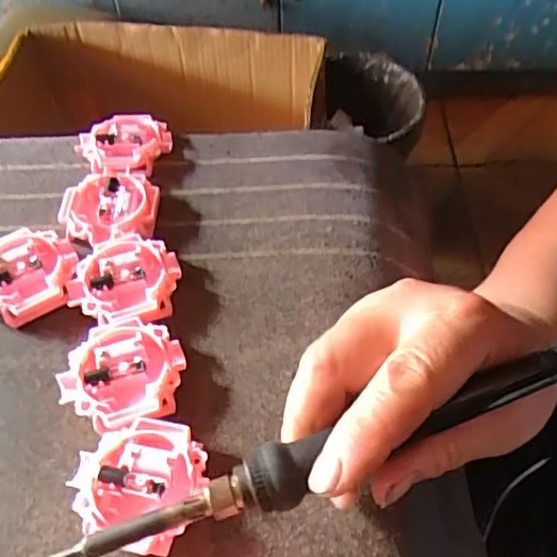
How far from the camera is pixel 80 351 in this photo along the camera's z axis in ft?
0.945

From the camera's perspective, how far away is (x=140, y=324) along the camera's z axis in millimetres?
294

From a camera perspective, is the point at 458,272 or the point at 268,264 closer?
the point at 268,264

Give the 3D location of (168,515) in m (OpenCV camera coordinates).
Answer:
(-0.036, 0.079, 0.203)

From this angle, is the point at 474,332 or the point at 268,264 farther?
the point at 268,264

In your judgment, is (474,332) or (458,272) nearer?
(474,332)

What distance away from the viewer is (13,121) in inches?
35.51

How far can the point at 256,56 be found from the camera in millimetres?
802

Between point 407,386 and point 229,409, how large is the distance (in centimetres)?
11.0

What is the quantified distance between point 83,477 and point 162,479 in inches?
1.29

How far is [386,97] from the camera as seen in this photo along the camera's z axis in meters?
1.154

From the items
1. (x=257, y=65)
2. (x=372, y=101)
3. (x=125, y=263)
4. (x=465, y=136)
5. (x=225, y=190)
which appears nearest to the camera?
(x=125, y=263)

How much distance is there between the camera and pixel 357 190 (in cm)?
36.0

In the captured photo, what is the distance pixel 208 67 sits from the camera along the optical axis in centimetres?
79.8

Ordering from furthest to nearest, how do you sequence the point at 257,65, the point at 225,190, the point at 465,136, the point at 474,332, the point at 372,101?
the point at 465,136, the point at 372,101, the point at 257,65, the point at 225,190, the point at 474,332

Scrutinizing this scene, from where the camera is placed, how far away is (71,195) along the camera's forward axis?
1.148 feet

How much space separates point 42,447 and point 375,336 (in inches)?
6.26

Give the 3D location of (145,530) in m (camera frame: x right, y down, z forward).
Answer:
(-0.044, 0.084, 0.202)

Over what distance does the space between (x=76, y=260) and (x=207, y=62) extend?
53.5 centimetres

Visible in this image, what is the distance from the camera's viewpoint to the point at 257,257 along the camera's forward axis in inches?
13.00

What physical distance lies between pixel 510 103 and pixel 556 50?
0.479 feet

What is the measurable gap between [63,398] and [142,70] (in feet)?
2.172

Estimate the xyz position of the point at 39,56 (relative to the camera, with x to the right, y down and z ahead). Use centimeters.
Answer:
(-30.7, -28.5, 80.6)
